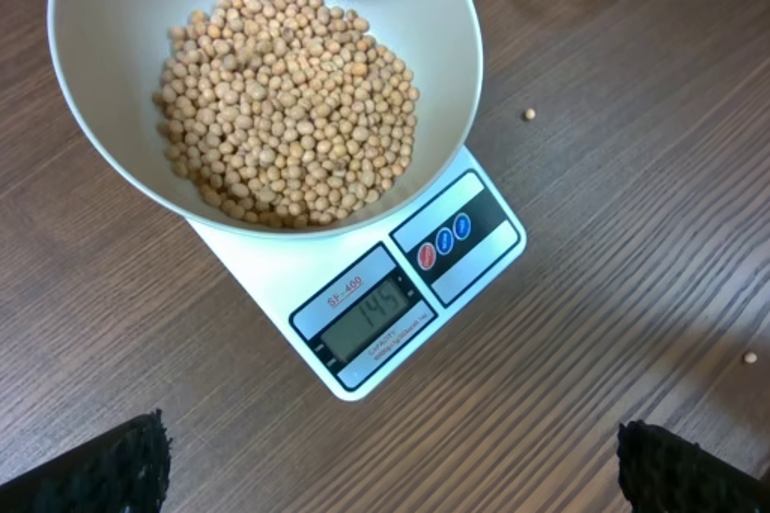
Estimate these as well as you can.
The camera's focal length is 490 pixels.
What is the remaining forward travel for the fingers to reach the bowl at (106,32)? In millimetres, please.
Approximately 151 mm
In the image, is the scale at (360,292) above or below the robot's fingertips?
Above
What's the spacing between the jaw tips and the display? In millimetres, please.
Approximately 177 mm
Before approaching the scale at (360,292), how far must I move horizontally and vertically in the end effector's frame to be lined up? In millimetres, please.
Left by 25 mm and down by 58 mm
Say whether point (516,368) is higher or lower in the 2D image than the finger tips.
Higher
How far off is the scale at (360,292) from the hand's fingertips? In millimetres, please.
Approximately 180 mm
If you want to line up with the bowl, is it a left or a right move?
Left
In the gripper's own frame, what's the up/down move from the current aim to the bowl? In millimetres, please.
Up by 73 mm
